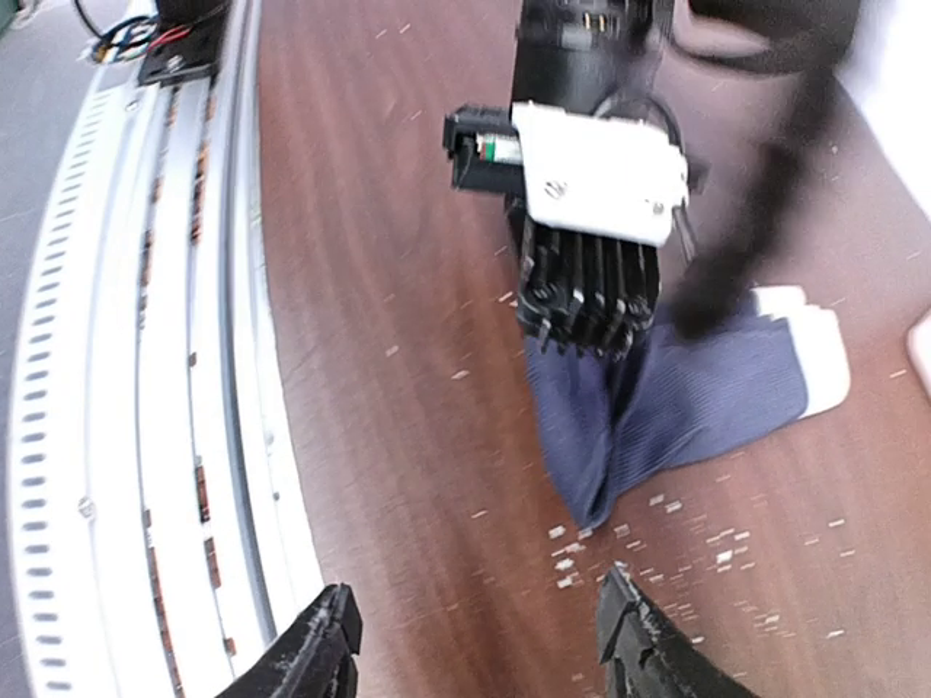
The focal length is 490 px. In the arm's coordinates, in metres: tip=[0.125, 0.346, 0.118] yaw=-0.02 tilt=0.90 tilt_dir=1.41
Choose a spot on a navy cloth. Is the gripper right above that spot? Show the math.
Navy cloth: pixel (674, 406)
Going straight down, the gripper lands at: (436, 596)
Gap right in the picture ≈ 0.109 m
Gap up in the picture ≈ 0.081 m
Picture right, in the arm's axes = (cos(yaw), sin(yaw)) = (cos(-0.02), sin(-0.02)) = (1.000, -0.020)
Picture up, in the arm's axes = (-sin(yaw), cos(yaw)) = (0.020, 1.000)
Move = gap right × picture right + gap up × picture up = 0.109 × (1.000, -0.020) + 0.081 × (0.020, 1.000) = (0.111, 0.079) m
New position = tip + move = (0.125, 0.346) + (0.111, 0.079) = (0.236, 0.425) m
Distance to move = √(0.111² + 0.079²) = 0.136 m
Lined up (within 0.02 m)? 0.136 ≥ 0.02, so no
